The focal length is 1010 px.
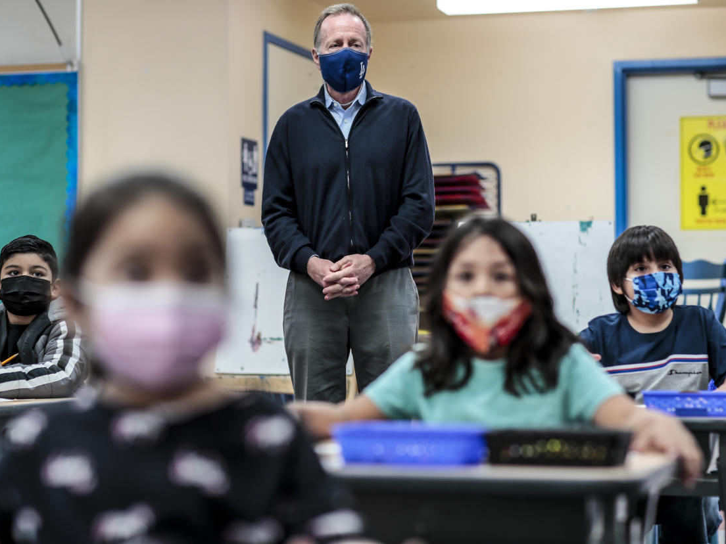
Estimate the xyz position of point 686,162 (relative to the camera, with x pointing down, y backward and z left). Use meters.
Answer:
(-0.75, -6.94, -2.21)

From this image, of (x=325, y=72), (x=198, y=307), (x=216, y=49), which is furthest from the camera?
(x=216, y=49)

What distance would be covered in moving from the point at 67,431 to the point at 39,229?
4.67m

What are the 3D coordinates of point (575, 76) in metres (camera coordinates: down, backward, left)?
(-1.36, -7.03, -1.47)

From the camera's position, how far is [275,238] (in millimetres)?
3124

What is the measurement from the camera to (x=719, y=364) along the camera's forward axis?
3022 millimetres

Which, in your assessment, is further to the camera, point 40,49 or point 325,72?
point 40,49

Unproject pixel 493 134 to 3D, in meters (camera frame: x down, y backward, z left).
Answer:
(-0.97, -7.12, -0.92)

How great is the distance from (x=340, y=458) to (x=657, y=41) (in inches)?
241

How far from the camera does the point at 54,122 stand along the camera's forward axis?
5577 mm

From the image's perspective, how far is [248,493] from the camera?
110 cm

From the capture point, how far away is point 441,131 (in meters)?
7.19

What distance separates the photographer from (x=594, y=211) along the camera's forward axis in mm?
6930

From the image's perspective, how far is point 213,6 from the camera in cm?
538

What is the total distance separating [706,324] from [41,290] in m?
2.11

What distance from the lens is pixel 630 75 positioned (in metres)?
7.01

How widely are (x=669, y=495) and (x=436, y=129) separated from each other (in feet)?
15.1

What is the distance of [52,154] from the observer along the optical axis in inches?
220

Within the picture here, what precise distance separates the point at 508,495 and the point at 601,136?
19.7 feet

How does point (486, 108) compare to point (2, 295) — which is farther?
point (486, 108)

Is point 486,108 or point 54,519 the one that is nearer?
point 54,519

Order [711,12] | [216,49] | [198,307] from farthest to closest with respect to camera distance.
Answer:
[711,12]
[216,49]
[198,307]

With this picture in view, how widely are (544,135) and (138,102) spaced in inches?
116
